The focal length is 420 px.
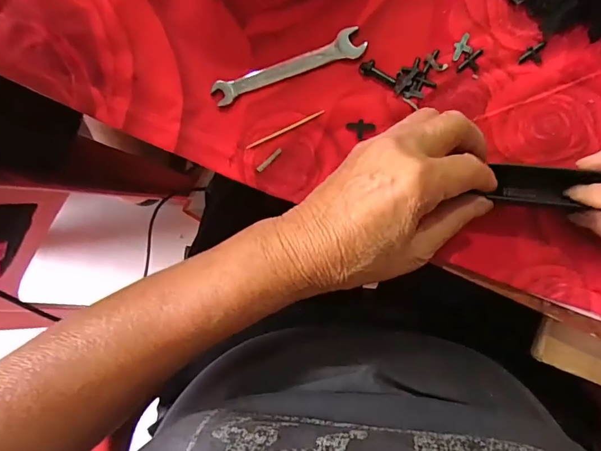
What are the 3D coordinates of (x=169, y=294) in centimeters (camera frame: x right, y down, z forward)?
(-7.0, 3.7, 23.4)

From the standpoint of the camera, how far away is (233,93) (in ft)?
1.045

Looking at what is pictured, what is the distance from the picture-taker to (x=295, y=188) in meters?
0.309

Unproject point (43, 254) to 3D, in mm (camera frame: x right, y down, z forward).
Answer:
(-543, 61, 942)

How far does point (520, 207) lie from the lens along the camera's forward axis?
28.4 cm

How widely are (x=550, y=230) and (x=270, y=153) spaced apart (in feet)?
0.670

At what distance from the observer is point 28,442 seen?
0.692 ft

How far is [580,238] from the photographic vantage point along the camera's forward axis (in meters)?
0.277

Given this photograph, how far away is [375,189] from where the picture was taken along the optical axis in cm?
22.4

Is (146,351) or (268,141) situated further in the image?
(268,141)

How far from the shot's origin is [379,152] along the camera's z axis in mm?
230

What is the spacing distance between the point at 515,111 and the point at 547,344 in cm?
16.8

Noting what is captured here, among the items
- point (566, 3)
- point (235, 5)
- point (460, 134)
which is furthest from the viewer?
point (235, 5)

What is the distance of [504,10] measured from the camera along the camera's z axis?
0.287 metres

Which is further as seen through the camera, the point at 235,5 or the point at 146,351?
the point at 235,5

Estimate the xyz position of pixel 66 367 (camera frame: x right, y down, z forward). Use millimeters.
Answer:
(-116, 70, 219)

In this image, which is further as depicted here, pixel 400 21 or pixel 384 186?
pixel 400 21

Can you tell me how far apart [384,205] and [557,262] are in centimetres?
14.7

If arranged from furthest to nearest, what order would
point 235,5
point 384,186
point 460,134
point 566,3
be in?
point 235,5, point 566,3, point 460,134, point 384,186

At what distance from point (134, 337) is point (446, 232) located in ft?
0.599

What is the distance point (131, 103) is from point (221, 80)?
71 millimetres

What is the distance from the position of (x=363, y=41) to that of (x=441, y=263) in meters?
0.170

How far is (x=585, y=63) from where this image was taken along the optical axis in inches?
10.81
